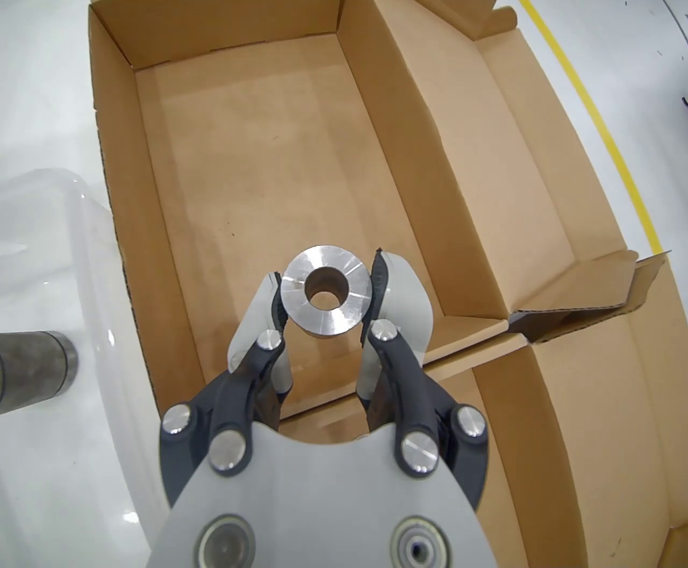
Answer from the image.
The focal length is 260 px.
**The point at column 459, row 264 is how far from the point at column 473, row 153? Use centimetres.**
8.4 centimetres.

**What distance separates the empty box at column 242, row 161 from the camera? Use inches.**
8.6 inches.

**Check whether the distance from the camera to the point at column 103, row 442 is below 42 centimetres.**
Yes.

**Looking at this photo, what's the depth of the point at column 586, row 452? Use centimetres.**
15.3 centimetres.

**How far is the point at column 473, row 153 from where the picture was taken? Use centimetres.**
18.6 centimetres.

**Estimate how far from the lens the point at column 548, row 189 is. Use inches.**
10.7 inches.

